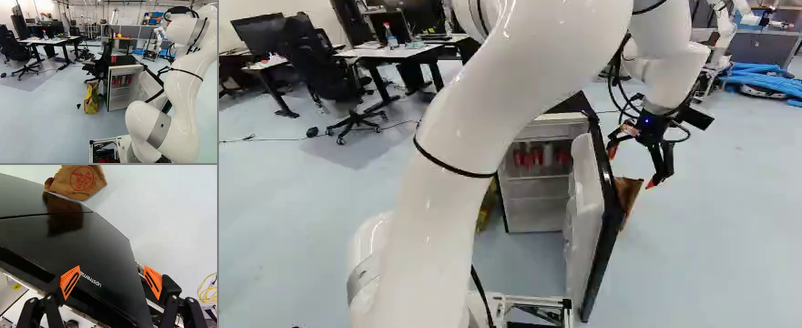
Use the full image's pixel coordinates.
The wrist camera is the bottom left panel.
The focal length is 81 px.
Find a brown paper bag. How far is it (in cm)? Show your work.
Location: (81, 180)
Endpoints: (45, 182), (106, 182)
Size in pixels = 106 - 45 = 61 px
Real size ≈ 45.2 cm
Depth = focal length · real size / size in pixels = 81 · 45.2 / 61 = 60.0 cm
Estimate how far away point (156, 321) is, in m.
0.614
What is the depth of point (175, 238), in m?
0.866
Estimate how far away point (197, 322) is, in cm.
7.5
